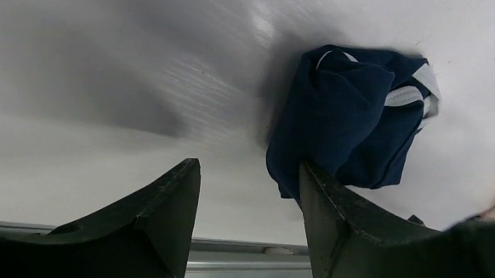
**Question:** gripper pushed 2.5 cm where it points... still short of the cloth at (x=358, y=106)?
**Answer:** no

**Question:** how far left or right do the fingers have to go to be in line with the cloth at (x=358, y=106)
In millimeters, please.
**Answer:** 46 to the right

